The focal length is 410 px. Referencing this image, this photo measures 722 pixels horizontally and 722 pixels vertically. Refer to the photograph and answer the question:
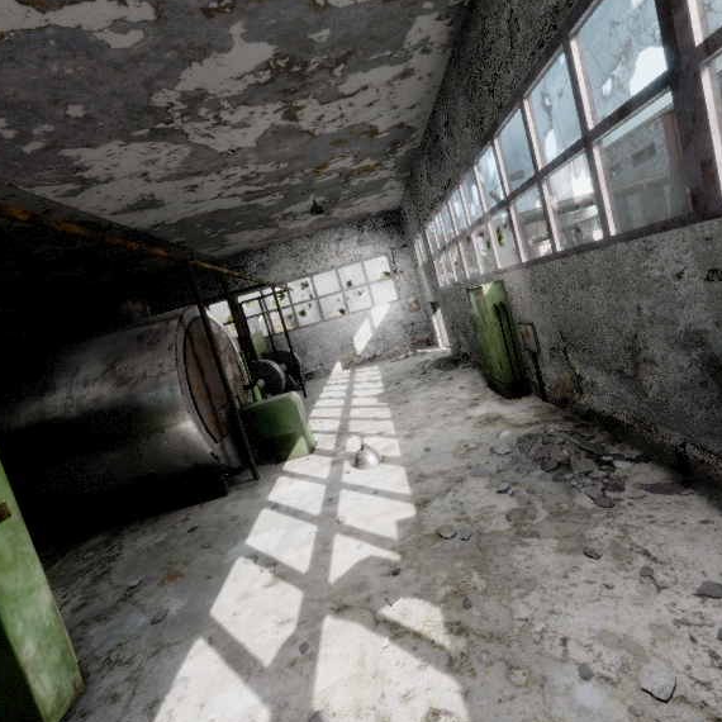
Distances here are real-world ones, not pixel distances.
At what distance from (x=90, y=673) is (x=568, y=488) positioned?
5.34 metres

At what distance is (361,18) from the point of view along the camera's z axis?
604 centimetres

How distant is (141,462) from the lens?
7.53m

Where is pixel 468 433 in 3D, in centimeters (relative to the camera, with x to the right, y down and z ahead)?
(195, 132, 735)

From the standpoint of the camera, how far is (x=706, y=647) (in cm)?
259

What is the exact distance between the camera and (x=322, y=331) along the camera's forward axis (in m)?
20.4

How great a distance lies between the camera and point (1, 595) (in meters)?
3.40

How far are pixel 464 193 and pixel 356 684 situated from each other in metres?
9.42

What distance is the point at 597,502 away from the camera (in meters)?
4.31

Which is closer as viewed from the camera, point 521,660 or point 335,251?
point 521,660

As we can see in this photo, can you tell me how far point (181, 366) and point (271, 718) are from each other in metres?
5.65

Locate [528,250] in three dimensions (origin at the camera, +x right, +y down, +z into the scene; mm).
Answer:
(8109, -5362, 19268)

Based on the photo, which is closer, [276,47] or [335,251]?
[276,47]

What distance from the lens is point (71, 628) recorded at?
4.92 m

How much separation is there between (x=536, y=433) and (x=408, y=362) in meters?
11.1

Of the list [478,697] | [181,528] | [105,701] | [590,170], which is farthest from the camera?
[181,528]

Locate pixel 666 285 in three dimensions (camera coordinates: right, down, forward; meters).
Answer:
(3.01, -0.74, 3.91)

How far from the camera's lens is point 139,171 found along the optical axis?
353 inches

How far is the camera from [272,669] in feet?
11.3

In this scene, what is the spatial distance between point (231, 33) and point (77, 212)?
695cm

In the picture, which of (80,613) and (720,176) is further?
(80,613)

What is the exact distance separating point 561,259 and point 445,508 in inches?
151

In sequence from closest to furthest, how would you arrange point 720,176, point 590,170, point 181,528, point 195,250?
point 720,176 < point 590,170 < point 181,528 < point 195,250
